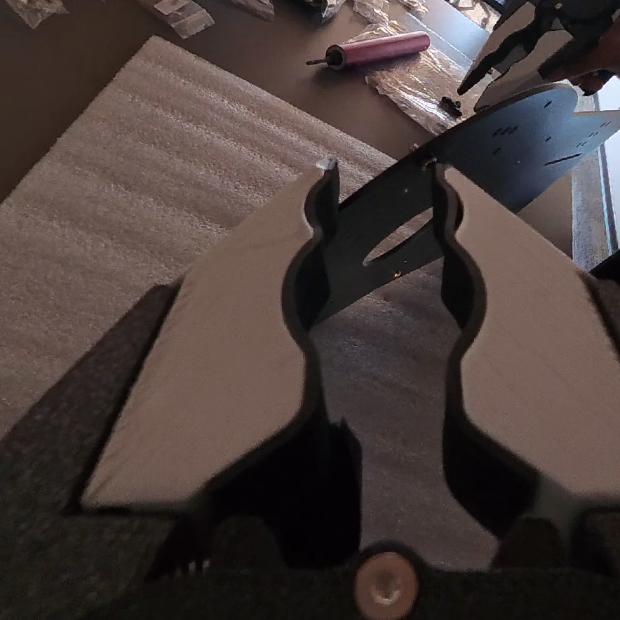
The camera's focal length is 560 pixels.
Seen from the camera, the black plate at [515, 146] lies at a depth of 181 mm.
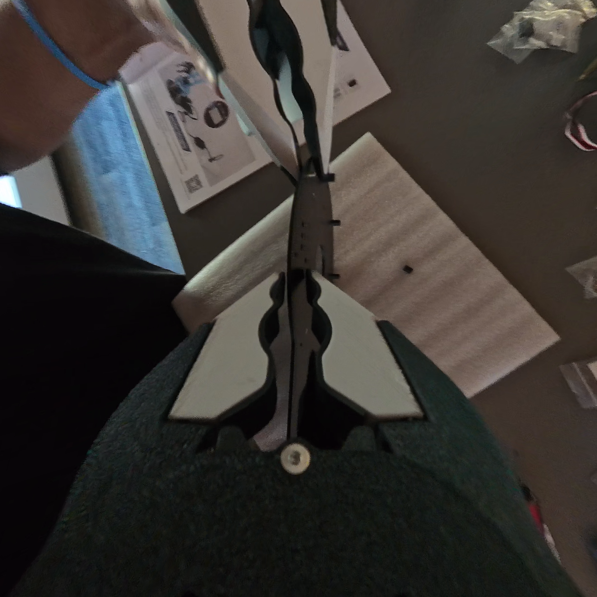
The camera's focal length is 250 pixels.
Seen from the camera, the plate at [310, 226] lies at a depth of 159 mm.
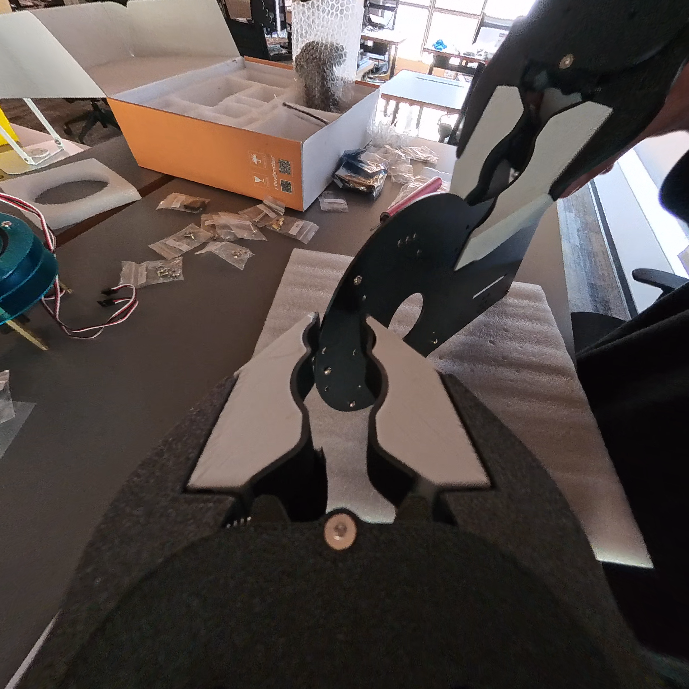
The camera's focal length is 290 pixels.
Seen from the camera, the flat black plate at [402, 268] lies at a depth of 167 mm.
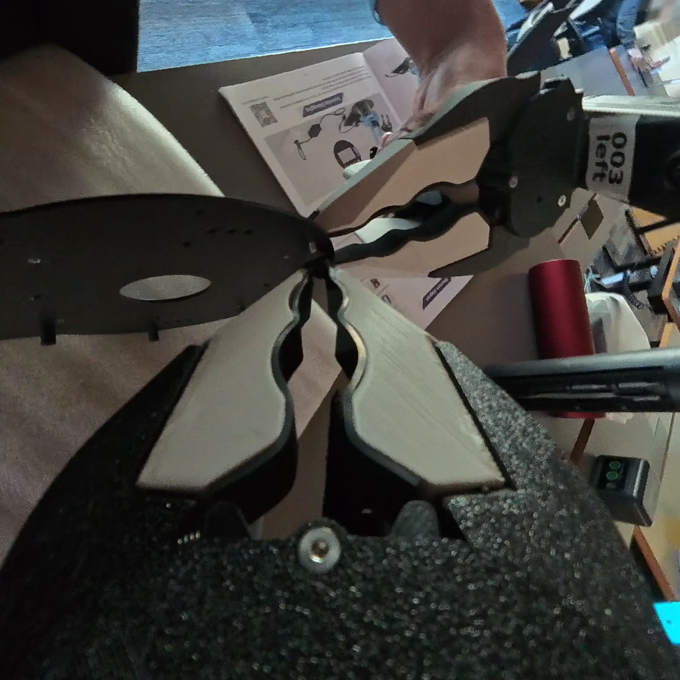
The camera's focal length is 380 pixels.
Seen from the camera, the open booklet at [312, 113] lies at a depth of 349 mm.
